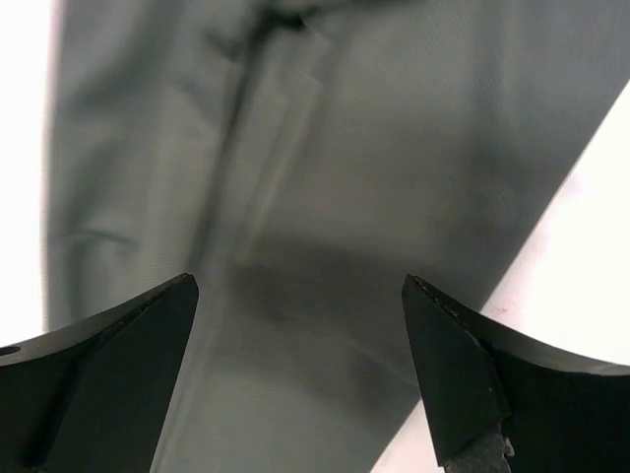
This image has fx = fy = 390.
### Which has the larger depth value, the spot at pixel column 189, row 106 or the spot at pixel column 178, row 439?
the spot at pixel column 178, row 439

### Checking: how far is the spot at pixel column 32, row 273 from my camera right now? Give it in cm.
22.0cm

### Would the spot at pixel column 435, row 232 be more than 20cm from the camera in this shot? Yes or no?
no

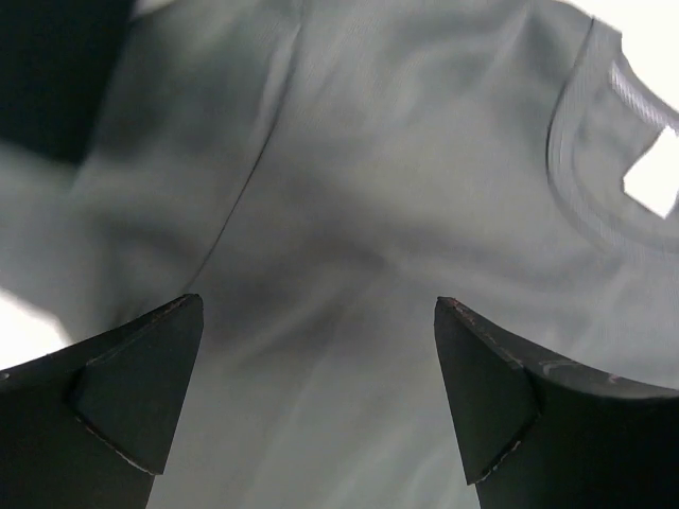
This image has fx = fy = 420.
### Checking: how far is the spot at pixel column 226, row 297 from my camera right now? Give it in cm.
19.7cm

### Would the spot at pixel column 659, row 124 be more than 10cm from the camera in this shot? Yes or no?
yes

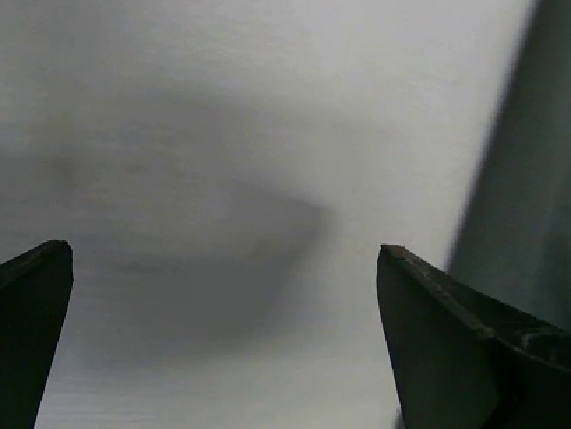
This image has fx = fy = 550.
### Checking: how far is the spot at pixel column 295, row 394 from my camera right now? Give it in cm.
21.6cm

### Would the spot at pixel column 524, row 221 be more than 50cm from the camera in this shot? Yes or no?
no

